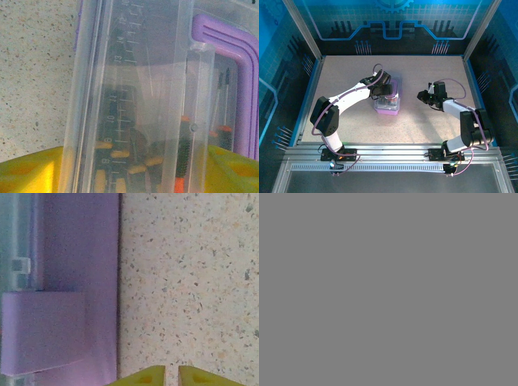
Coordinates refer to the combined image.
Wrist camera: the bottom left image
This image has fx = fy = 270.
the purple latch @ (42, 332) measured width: 46 mm.
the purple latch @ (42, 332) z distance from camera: 152 mm.
